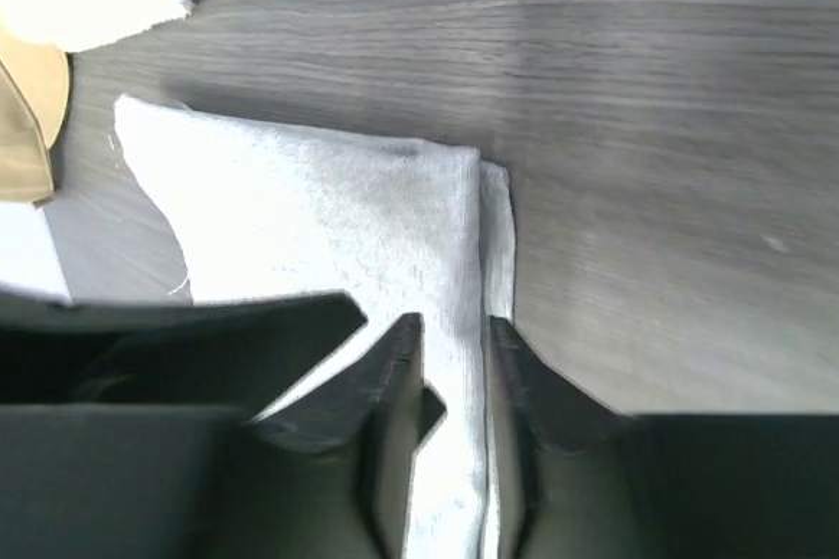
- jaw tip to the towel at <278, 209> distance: 151 mm
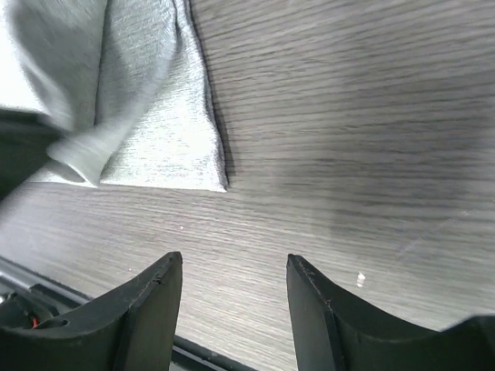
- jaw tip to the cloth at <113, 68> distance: 120 mm
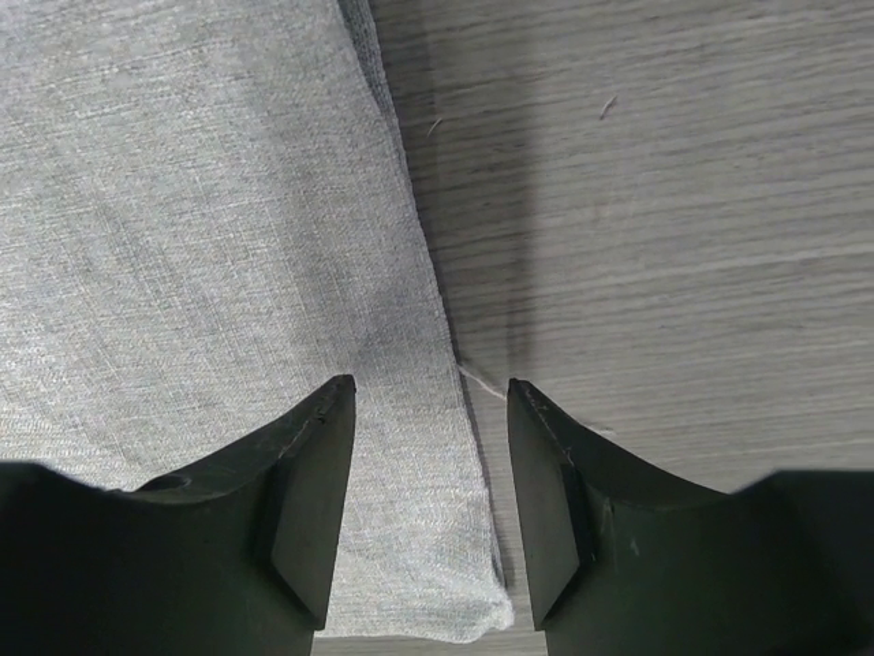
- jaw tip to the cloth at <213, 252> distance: 70 mm
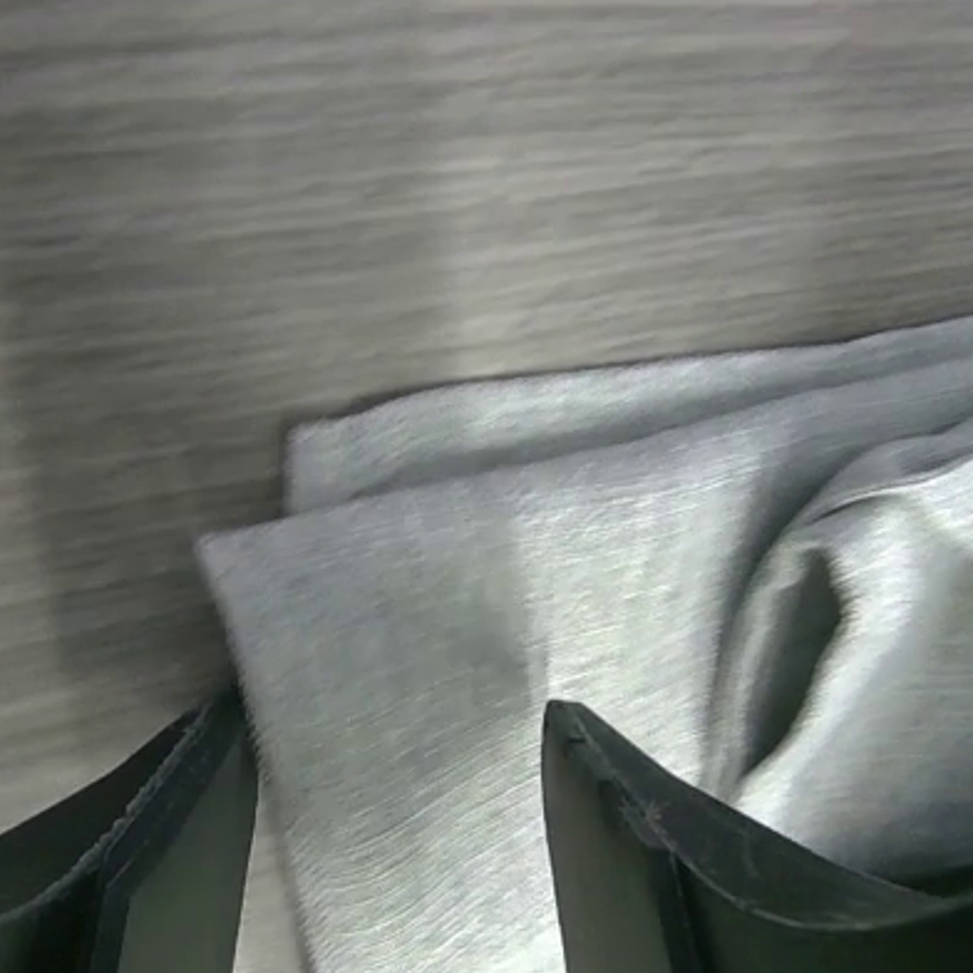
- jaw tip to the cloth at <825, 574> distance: 78 mm
